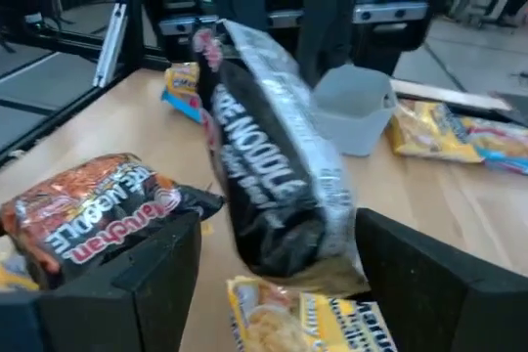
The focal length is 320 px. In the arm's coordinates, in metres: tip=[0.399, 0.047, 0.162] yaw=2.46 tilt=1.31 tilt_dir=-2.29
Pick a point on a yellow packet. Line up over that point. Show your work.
Yellow packet: at (286, 321)
Where the gripper would land: (275, 231)
Gap right in the image ≈ 0.033 m
Gap up in the image ≈ 0.039 m, ignoring height (the point only appears below the landing spot because of the viewpoint)
Image right, in the arm's axes = (cos(yaw), sin(yaw)) = (cos(2.46), sin(2.46)) = (-0.777, 0.630)
Image up, in the arm's axes = (-sin(yaw), cos(yaw)) = (-0.630, -0.777)
Move = gap right × image right + gap up × image up = 0.033 × (-0.777, 0.630) + 0.039 × (-0.630, -0.777) = (-0.050, -0.010) m
New position = tip + move = (0.399, 0.047) + (-0.050, -0.010) = (0.349, 0.037) m
Distance to move = √((-0.050)² + (-0.010)²) = 0.051 m
Lined up already (within 0.02 m)? 0.051 ≥ 0.02, so no
